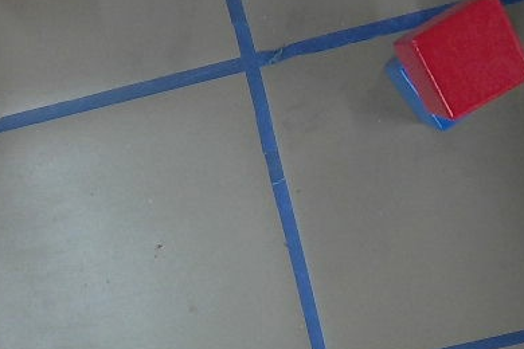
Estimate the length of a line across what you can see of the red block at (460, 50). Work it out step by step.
True size ≈ 5.2 cm
Edge pixels: (441, 15), (488, 101)
Size in the image = √((488 − 441)² + (101 − 15)²) = 98 px
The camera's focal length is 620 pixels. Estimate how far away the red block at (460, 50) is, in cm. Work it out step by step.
Distance = focal length × true size ÷ size in the image = 620 × 5.2 ÷ 98 = 32.9 cm
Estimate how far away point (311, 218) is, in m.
0.441
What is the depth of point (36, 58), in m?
0.419
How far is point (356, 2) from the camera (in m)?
0.411
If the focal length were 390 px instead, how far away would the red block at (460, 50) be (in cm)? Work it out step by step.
Distance = focal length × true size ÷ size in the image = 390 × 5.2 ÷ 98 = 20.7 cm
